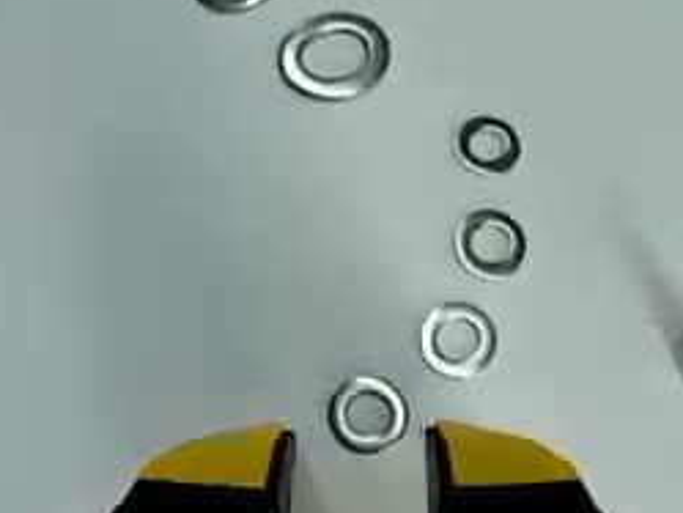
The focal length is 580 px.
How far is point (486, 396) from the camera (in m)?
0.135
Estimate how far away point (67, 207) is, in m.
0.175
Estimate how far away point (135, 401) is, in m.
0.143
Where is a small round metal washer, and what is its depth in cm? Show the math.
Position in the image: (330, 26)
Endpoints: (281, 57), (388, 57)
Span in pixels = 388 - 281 = 107 px
True span ≈ 3.6 cm
Distance = focal length × true span / span in pixels = 580 × 3.6 / 107 = 19.5 cm
